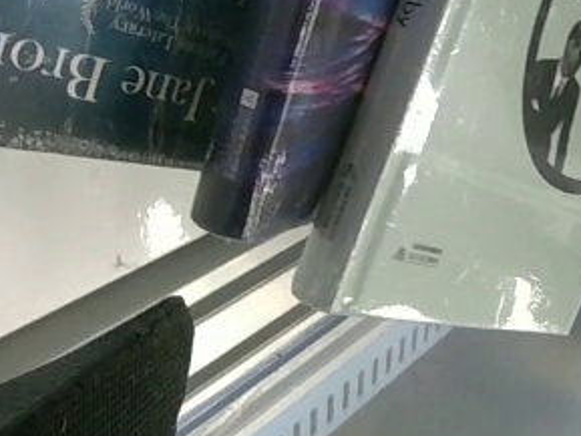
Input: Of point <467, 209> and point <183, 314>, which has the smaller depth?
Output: point <183, 314>
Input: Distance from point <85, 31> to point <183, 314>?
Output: about 7 centimeters
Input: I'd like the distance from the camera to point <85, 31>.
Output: about 18 centimeters
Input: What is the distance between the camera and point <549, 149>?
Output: about 26 centimeters
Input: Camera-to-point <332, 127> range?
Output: about 21 centimeters
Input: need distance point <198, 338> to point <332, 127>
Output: about 11 centimeters
